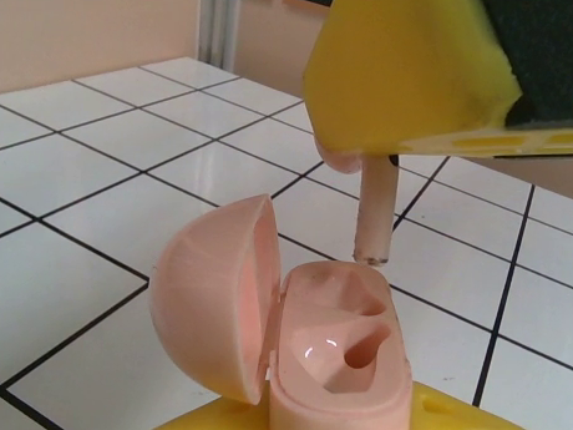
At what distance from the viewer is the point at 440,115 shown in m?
0.060

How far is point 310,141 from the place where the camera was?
537 mm

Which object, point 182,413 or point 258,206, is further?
point 182,413

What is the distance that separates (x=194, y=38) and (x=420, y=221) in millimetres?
467

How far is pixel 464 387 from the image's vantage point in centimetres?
27.1

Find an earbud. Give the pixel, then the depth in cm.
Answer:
(375, 212), 8.3 cm

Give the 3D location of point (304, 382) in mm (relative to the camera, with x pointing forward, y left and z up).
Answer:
(66, -2, -23)

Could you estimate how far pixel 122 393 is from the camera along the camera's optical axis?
23.7 centimetres

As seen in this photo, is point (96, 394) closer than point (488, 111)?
No

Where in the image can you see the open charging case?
(341, 393)

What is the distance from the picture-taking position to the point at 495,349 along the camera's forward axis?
0.302 m

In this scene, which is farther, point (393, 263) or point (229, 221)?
point (393, 263)

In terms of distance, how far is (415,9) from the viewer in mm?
59

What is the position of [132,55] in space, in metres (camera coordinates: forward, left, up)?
(0.636, 0.191, 0.199)

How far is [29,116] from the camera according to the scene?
0.472 m

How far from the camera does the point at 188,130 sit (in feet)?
1.665

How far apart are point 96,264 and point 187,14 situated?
0.490 meters

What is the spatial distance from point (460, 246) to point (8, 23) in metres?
0.464

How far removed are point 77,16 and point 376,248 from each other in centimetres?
56.6
